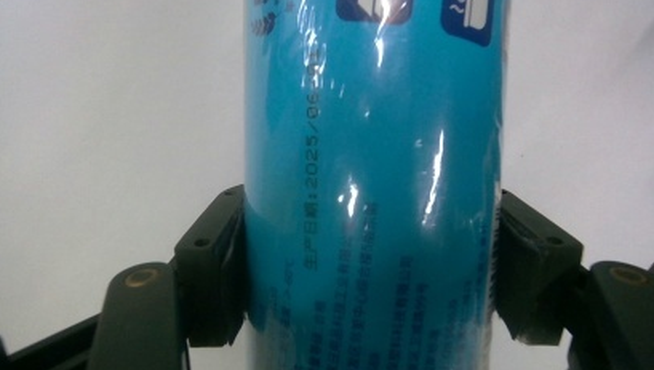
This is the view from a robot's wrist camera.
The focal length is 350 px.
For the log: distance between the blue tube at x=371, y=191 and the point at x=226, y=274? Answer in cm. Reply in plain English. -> About 3.5 centimetres, straight-line.
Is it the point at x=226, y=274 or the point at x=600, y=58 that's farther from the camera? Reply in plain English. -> It's the point at x=600, y=58.
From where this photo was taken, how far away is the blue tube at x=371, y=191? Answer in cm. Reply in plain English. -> About 6.1 centimetres.
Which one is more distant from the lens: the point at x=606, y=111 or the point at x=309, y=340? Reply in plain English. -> The point at x=606, y=111 is deeper.
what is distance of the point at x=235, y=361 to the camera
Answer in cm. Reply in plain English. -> Somewhere near 19.0 centimetres.
